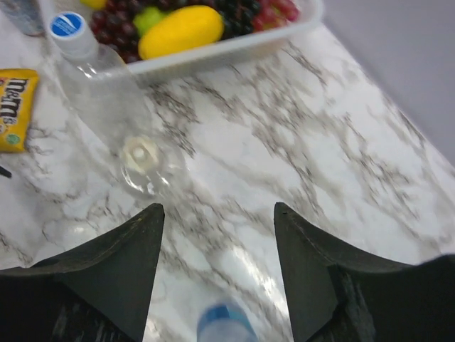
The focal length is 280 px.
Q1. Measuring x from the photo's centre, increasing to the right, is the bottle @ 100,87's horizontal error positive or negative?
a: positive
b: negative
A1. b

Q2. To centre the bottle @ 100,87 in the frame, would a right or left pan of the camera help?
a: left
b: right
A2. a

